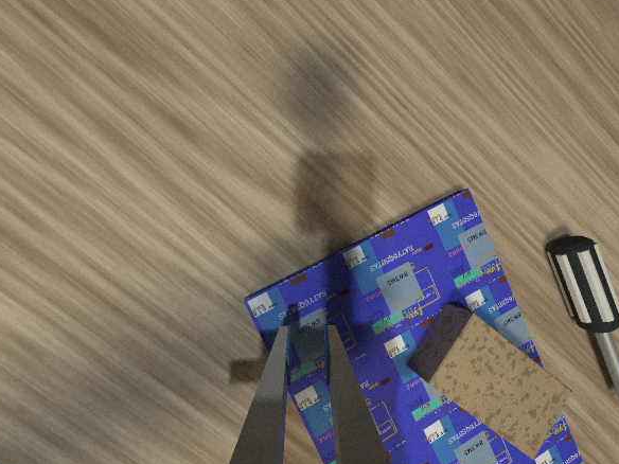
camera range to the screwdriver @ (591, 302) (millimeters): 196
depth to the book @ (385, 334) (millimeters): 180
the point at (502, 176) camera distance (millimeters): 210
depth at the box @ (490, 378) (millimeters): 163
